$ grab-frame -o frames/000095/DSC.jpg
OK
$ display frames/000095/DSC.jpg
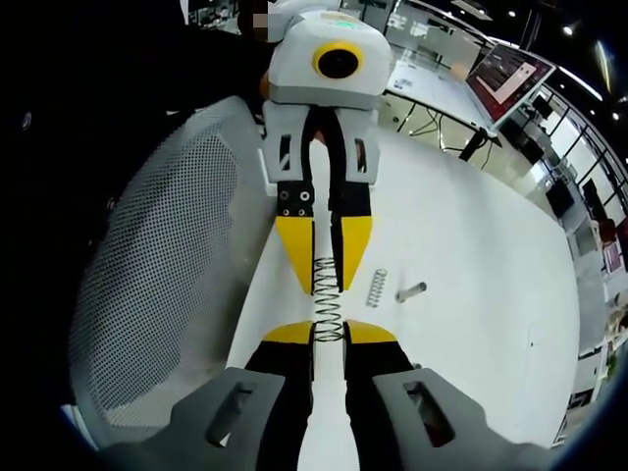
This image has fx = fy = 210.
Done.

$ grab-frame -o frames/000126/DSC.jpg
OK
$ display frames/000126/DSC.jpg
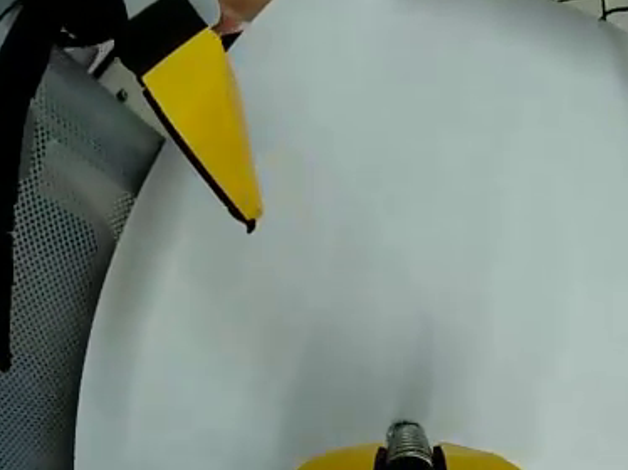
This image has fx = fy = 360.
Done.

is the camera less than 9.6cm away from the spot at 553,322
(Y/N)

N.

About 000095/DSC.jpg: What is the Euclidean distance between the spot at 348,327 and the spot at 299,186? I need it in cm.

8.5

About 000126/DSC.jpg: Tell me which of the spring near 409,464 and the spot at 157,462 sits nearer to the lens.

spring near 409,464

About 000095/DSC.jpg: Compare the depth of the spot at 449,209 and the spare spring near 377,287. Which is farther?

spot at 449,209

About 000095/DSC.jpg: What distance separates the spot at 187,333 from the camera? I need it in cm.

18.5

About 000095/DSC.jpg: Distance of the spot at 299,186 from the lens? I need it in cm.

12.3

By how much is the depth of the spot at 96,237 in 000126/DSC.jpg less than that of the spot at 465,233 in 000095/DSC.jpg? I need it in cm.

12.5

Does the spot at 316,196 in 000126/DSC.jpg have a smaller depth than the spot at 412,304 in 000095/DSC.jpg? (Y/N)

Y.

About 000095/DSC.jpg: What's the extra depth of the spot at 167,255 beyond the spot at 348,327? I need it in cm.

6.2

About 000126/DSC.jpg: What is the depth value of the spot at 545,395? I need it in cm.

12.5

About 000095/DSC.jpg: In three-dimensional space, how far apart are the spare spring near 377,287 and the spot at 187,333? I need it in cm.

24.7

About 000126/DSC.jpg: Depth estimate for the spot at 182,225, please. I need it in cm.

19.7

